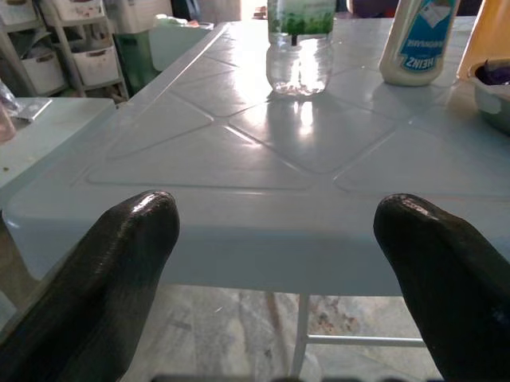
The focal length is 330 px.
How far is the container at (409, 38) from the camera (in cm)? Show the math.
Physical span ≈ 5.6 cm
Edges: (389, 33), (446, 47)
Span in the image = √((446 − 389)² + (47 − 33)²) = 59 px
Depth = focal length × physical span ÷ span in the image = 330 × 5.6 ÷ 59 = 31.3 cm
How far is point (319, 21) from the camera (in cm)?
27.2
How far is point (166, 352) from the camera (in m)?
0.886
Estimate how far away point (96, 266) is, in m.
0.061
